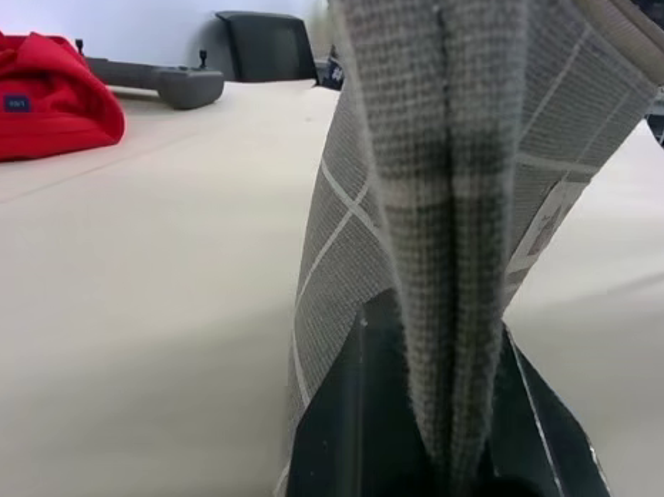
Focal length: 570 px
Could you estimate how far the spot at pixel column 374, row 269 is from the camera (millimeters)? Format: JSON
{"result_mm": 105}

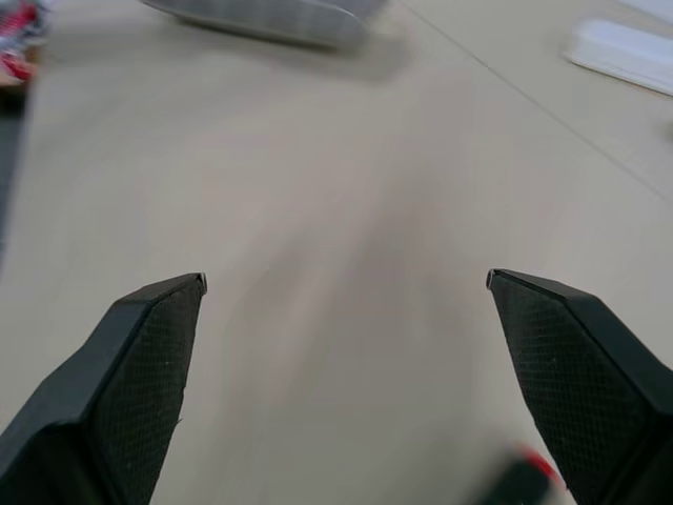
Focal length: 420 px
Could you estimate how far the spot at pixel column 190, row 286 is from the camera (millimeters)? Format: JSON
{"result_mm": 94}

